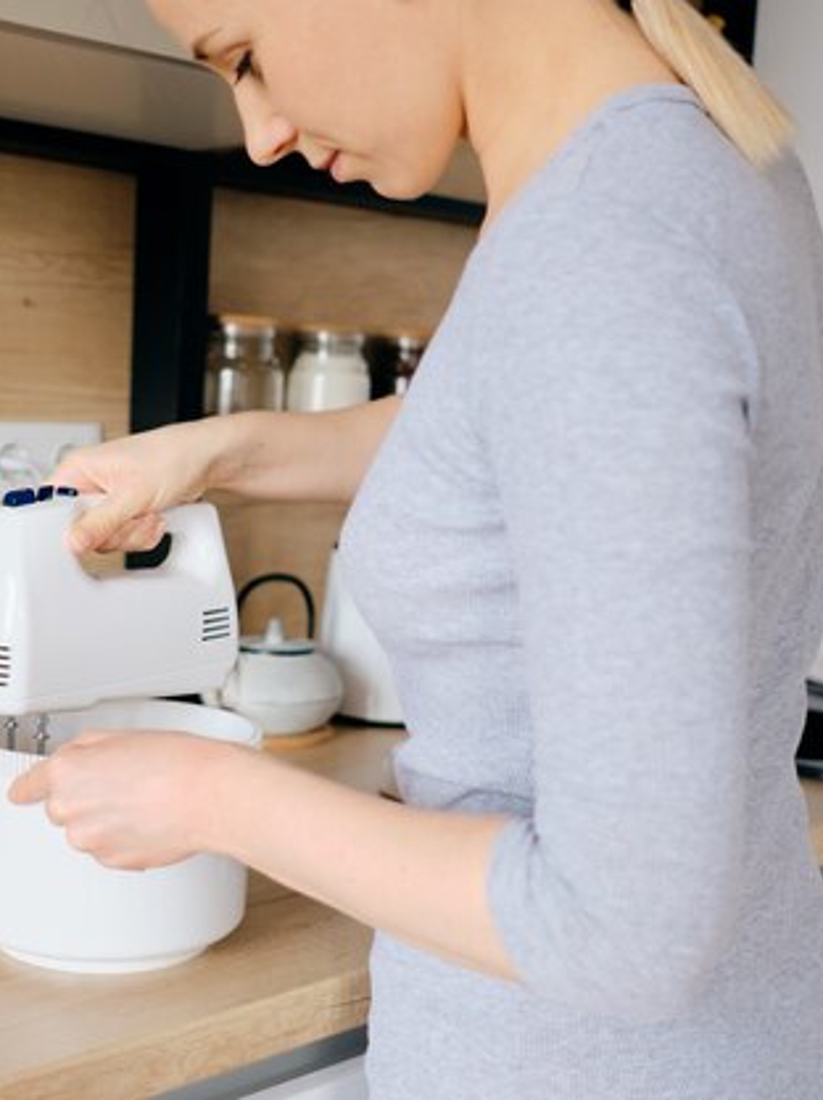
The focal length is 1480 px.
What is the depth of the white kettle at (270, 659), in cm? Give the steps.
Edges: (279, 572), (279, 738)
Actual size ≈ 18.6 cm
Size in the image = 738 - 572 = 166 px
Distance = focal length · actual size / size in the image = 1480 · 18.6 / 166 = 165.8 cm
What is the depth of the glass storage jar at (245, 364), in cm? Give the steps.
Edges: (245, 314), (245, 412)
Actual size ≈ 11.6 cm
Size in the image = 412 - 314 = 98 px
Distance = focal length · actual size / size in the image = 1480 · 11.6 / 98 = 175.2 cm
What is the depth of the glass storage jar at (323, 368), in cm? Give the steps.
Edges: (325, 324), (325, 412)
Actual size ≈ 10.7 cm
Size in the image = 412 - 324 = 88 px
Distance = focal length · actual size / size in the image = 1480 · 10.7 / 88 = 180.0 cm
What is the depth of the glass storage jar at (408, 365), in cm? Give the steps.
Edges: (402, 330), (402, 394)
Actual size ≈ 8.3 cm
Size in the image = 394 - 330 = 64 px
Distance = focal length · actual size / size in the image = 1480 · 8.3 / 64 = 191.9 cm
